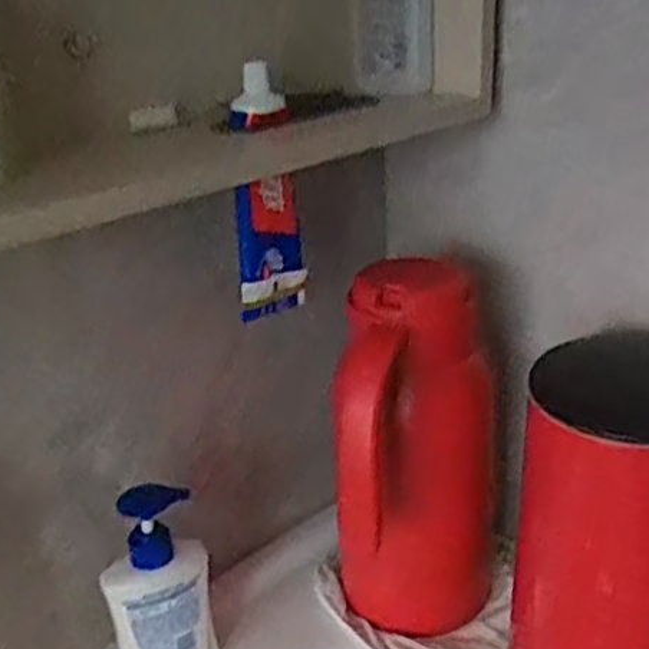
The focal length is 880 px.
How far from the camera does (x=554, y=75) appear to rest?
59.2 centimetres

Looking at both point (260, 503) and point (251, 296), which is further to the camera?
point (260, 503)

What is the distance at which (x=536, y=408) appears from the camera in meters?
0.535

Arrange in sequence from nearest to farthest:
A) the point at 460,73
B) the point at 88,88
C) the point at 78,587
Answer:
the point at 88,88
the point at 78,587
the point at 460,73

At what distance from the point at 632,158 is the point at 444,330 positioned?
0.186 m

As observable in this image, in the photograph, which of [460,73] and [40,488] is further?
[460,73]

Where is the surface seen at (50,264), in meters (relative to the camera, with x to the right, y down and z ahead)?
(-0.188, -0.041, 0.617)

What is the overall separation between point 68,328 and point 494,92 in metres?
0.386

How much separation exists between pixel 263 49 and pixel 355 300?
0.946 feet

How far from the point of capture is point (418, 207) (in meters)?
0.706

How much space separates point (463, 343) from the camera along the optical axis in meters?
0.653

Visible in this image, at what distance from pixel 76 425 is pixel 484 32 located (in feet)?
1.444

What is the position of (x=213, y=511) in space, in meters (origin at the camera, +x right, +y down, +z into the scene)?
(-0.094, 0.159, 0.752)

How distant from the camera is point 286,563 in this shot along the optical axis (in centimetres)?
77.7

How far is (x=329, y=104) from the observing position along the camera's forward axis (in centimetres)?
60.4

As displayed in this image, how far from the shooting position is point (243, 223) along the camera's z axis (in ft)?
1.995

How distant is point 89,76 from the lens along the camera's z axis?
56.2cm

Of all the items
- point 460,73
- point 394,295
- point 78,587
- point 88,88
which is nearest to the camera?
point 88,88

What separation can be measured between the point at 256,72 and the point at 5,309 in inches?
9.28

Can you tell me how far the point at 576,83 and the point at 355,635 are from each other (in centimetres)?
44.8

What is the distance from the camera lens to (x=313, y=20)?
740 mm

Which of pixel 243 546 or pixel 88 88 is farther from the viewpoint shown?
pixel 243 546

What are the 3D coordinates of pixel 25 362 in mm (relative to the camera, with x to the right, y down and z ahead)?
(-213, 27, 640)
